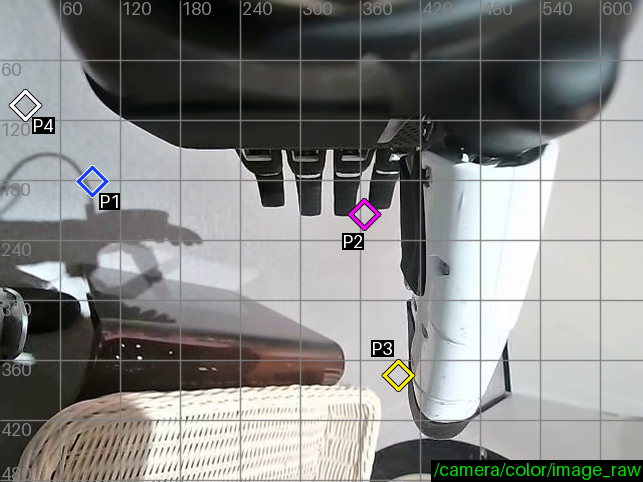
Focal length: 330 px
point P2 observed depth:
94 centimeters
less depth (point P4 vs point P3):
point P4
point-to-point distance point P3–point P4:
115 centimeters
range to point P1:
54 centimeters
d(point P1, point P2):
64 centimeters
